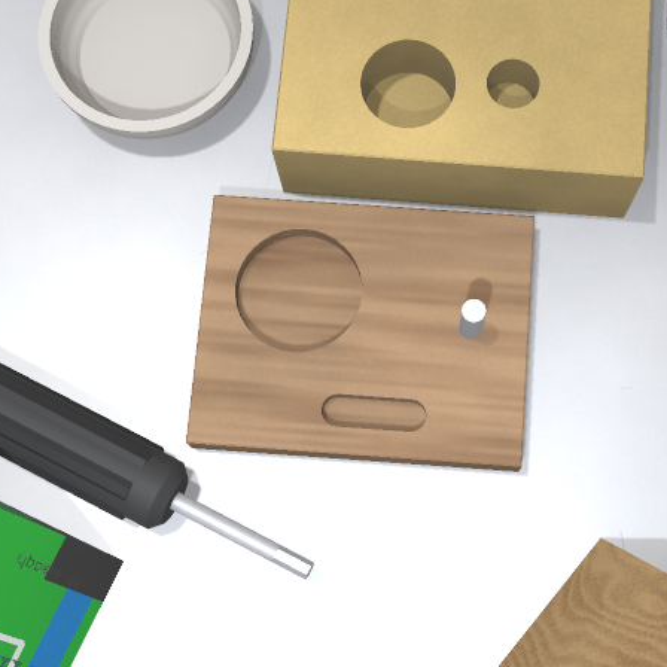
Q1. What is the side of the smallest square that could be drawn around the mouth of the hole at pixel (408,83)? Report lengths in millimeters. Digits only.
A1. 26

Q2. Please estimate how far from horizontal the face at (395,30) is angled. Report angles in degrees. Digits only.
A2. 0

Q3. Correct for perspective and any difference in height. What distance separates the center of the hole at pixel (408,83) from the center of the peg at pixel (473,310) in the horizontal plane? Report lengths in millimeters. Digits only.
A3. 64

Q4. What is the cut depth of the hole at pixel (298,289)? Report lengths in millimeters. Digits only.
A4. 7

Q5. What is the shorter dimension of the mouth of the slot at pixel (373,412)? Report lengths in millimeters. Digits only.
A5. 9

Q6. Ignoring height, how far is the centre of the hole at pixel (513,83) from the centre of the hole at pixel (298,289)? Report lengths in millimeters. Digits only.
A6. 78

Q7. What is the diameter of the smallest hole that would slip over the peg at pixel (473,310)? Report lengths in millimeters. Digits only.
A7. 6

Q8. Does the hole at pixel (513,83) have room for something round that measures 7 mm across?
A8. yes

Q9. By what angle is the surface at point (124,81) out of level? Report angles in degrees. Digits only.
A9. 0

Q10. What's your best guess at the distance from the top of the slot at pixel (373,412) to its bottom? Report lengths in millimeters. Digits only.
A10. 5

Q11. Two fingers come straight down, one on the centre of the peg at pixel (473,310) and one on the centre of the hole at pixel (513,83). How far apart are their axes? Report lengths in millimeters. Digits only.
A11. 63

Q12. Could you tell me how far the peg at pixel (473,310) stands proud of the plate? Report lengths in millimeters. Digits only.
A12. 20

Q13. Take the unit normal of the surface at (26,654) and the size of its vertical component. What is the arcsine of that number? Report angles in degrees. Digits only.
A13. 33

